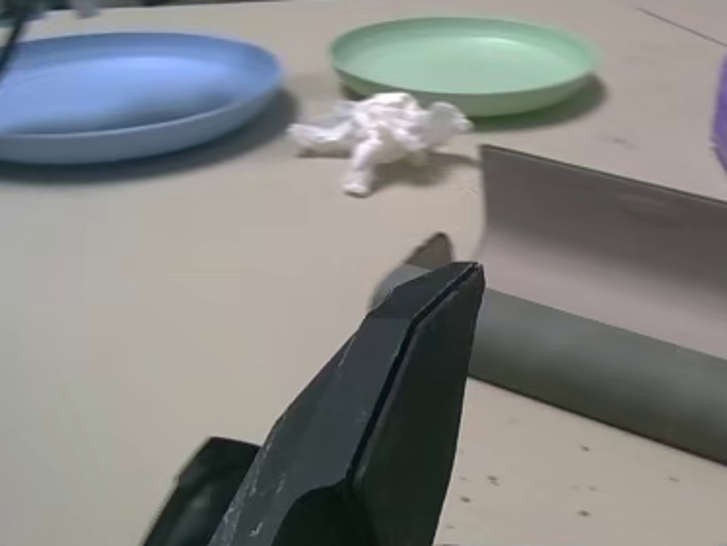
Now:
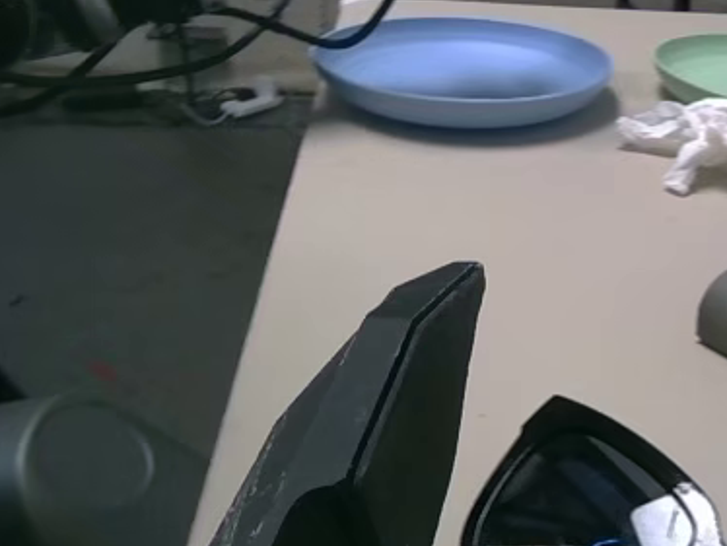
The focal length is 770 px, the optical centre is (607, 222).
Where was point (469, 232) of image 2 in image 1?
[125, 278]
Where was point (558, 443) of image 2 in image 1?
[219, 484]
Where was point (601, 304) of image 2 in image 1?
[275, 327]
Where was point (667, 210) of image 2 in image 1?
[345, 215]
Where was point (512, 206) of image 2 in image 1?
[175, 241]
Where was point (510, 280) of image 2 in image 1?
[173, 322]
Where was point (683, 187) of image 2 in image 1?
[362, 188]
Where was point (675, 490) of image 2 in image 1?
hidden
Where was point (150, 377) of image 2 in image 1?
out of view
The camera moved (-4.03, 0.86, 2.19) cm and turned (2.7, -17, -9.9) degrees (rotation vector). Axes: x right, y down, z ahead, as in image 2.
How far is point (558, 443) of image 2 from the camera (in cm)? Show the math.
Same point in image 1: (219, 484)
Lens distortion: small
With the camera's turn undone = (219, 484) rotated by (-2.7, 17, 9.9) degrees = (433, 450)
Disparity in x = 433 - 558 = -125 px
Pixels from centre = 433 - 607 = -174 px
Depth = (focal length * move right - pixels from centre * move ahead) / disparity = (770 * (-4.03) - (-174) * 2.19) / (-125) = (-3103.1 - (-381.06)) / (-125) = -2722.04 / (-125) = 21.8 cm
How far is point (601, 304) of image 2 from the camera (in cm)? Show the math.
Same point in image 1: (275, 327)
Lens distortion: small
With the camera's turn undone = (275, 327) rotated by (-2.7, 17, 9.9) degrees = (505, 319)
Disparity in x = 505 - 601 = -96 px
Pixels from centre = 505 - 607 = -102 px
Depth = (focal length * move right - pixels from centre * move ahead) / disparity = (770 * (-4.03) - (-102) * 2.19) / (-96) = (-3103.1 - (-223.38)) / (-96) = -2879.72 / (-96) = 30.0 cm
